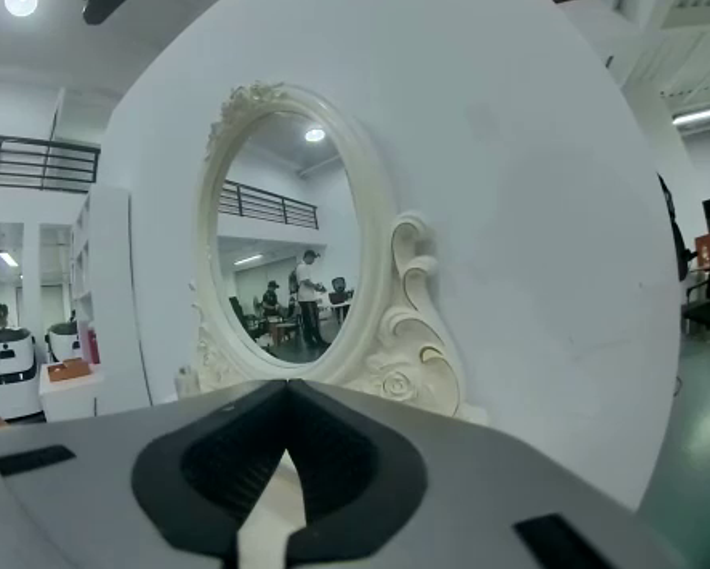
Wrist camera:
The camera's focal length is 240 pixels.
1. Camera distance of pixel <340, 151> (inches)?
14.1
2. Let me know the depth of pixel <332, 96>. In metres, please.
0.399
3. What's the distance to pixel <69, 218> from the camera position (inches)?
67.5
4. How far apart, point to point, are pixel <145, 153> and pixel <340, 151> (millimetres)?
1351
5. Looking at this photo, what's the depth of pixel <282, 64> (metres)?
0.442
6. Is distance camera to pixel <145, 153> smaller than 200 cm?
yes
